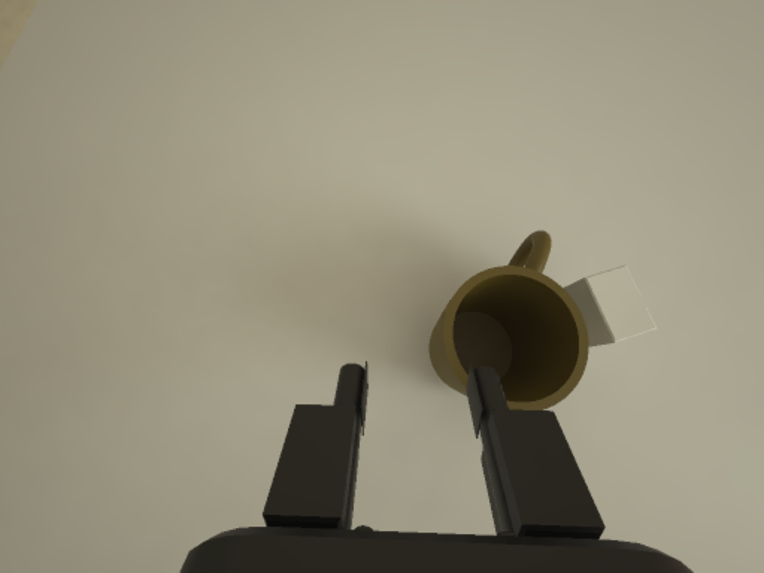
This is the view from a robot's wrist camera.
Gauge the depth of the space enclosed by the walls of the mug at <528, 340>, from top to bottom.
Roughly 7.4 cm

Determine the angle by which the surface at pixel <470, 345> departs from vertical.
Roughly 90°

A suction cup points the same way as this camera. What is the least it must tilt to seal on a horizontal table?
Roughly 15°

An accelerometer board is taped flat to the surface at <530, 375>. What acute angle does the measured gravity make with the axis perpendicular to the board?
Roughly 86°

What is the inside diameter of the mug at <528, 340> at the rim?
Roughly 6.3 cm

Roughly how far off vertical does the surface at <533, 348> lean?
Roughly 5°

